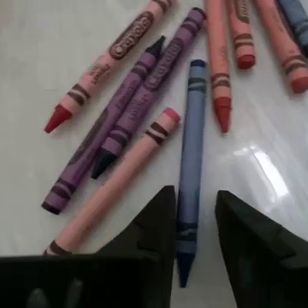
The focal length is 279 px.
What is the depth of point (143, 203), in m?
0.110
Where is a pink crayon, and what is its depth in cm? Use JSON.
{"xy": [114, 185], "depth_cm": 11.0}
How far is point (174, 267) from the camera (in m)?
0.101
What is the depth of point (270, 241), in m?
0.067
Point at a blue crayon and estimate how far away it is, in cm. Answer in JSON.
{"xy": [191, 163], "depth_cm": 11.0}
